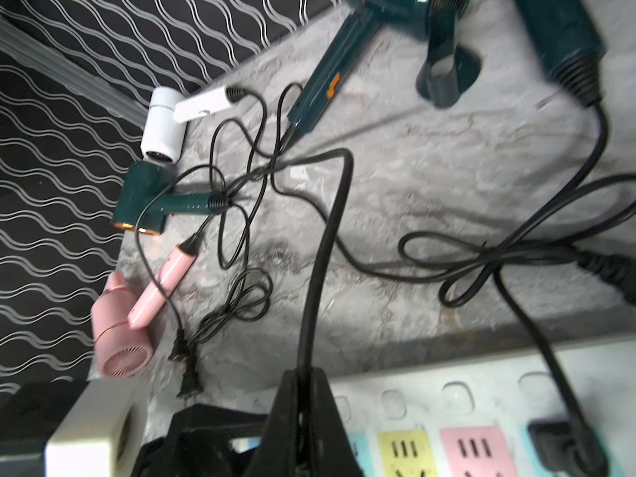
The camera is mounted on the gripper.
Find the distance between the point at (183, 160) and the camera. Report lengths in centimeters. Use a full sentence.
The z-distance from the camera to the point at (183, 160) is 49.5 centimeters.
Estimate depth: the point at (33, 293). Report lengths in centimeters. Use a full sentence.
The range from the camera to the point at (33, 293) is 48.2 centimeters.
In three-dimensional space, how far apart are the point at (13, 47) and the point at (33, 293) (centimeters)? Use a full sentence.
The segment joining the point at (13, 47) and the point at (33, 293) has a length of 42.9 centimeters.
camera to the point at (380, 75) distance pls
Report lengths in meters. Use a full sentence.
The point at (380, 75) appears at a camera distance of 0.302 meters.
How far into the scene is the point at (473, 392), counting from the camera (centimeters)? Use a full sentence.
The estimated depth of the point at (473, 392) from the camera is 16.9 centimeters.
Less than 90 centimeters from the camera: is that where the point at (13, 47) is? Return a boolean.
True
